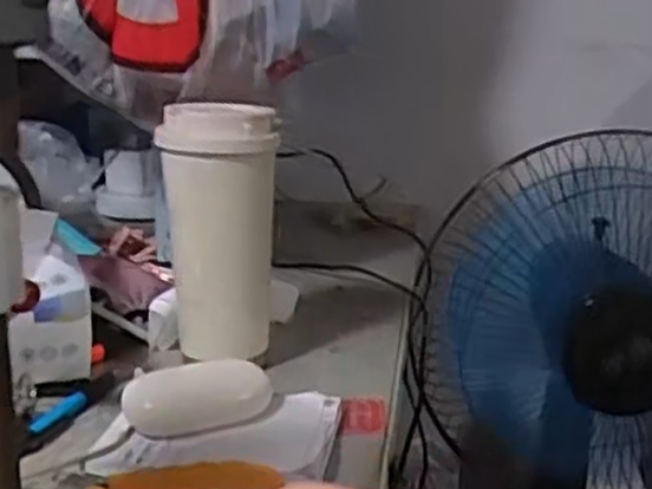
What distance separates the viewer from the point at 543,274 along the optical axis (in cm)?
80.6

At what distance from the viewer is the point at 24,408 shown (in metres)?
0.58

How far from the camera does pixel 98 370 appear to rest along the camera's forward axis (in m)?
0.70

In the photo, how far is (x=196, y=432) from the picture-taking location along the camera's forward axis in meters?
0.57

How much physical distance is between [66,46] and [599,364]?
47.8cm

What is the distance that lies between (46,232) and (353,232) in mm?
515

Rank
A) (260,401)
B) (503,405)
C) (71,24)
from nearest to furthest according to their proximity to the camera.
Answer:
(260,401)
(71,24)
(503,405)

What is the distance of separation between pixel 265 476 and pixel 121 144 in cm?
60.2

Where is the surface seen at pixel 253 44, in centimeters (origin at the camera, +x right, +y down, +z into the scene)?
(-5.9, -16.4, 73.8)

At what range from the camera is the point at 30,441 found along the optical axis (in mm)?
561

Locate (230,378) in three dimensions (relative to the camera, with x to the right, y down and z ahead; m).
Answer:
(-0.063, 0.089, 0.602)

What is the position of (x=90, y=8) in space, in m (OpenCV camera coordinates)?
(-0.181, -0.181, 0.695)

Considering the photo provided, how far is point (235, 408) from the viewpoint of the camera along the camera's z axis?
591 millimetres

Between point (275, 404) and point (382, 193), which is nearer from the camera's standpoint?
point (275, 404)

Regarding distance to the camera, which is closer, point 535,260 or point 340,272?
point 535,260

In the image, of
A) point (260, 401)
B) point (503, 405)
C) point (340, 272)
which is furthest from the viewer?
point (340, 272)

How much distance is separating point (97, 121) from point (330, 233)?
29.4 cm

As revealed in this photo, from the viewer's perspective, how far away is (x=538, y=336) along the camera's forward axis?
814 millimetres

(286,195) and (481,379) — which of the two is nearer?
(481,379)

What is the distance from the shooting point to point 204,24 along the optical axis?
28.38 inches

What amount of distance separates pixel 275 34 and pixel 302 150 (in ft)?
1.15

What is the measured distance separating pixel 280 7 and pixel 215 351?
29.2cm

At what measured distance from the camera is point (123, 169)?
3.357ft
